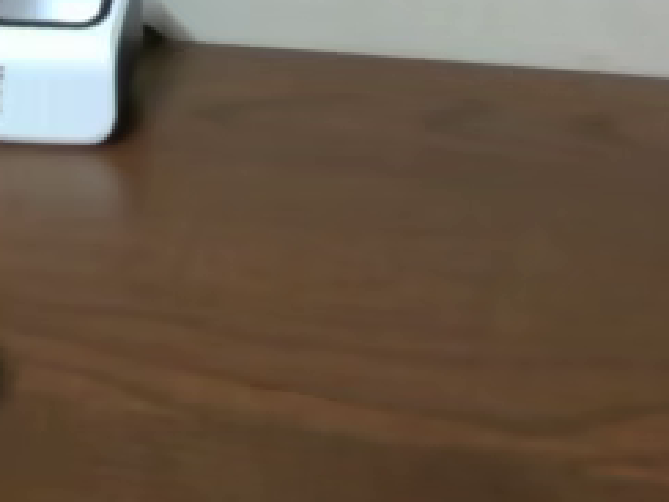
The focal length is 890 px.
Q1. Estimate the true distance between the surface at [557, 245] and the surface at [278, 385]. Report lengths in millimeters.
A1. 161

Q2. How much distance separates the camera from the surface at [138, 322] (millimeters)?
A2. 369

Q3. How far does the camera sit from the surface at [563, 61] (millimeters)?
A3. 592

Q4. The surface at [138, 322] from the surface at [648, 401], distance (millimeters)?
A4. 200

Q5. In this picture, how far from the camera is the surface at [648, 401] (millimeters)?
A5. 350

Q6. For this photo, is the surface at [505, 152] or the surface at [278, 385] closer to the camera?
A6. surface at [278, 385]

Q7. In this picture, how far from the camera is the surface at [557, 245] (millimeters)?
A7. 430

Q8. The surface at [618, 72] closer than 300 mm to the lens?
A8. nope

